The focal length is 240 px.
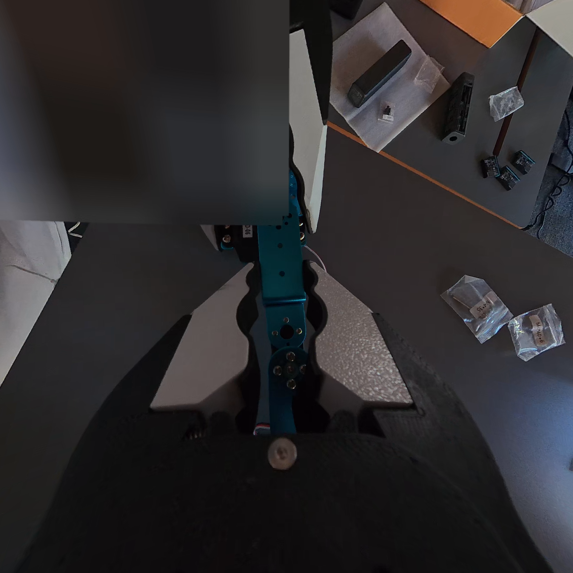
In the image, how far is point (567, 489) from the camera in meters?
0.23

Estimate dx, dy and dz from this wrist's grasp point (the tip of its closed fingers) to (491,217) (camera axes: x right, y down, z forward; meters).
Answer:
(0.204, -0.055, 0.083)

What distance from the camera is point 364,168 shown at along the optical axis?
0.724ft

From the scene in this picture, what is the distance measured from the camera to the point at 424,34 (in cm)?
64.7

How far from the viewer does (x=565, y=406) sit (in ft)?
0.78

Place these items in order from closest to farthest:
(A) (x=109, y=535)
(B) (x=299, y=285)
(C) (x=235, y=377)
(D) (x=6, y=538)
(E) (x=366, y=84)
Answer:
1. (A) (x=109, y=535)
2. (C) (x=235, y=377)
3. (B) (x=299, y=285)
4. (D) (x=6, y=538)
5. (E) (x=366, y=84)

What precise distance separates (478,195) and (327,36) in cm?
74.6

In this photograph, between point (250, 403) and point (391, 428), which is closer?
point (391, 428)

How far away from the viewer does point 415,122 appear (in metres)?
0.63

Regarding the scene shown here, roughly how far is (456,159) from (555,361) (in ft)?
2.01

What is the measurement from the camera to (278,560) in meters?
0.04

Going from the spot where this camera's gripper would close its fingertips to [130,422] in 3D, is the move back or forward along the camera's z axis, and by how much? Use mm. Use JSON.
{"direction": "back", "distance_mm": 94}

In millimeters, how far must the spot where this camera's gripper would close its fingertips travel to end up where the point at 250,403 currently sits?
115

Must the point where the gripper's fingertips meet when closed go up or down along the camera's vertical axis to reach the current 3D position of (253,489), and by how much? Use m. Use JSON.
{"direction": "down", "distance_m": 0.051}

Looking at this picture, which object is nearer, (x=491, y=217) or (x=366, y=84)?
(x=491, y=217)

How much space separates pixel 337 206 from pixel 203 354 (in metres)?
0.18

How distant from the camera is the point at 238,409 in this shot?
0.244ft

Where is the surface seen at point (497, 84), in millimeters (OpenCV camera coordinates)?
(597, -573, 680)

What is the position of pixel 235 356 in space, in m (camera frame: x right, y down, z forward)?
(-0.016, 0.022, 0.077)

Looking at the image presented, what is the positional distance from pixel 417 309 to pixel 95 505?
0.774ft

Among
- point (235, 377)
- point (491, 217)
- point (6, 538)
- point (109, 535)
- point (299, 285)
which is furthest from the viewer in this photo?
point (491, 217)

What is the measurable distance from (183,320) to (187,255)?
11.5 centimetres

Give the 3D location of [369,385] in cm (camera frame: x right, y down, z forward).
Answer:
(2.4, 2.8, 6.8)

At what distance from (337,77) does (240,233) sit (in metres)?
0.67

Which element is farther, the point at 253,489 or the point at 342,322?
the point at 342,322

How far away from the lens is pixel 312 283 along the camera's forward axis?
0.12 m

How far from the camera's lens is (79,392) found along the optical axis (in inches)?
6.93
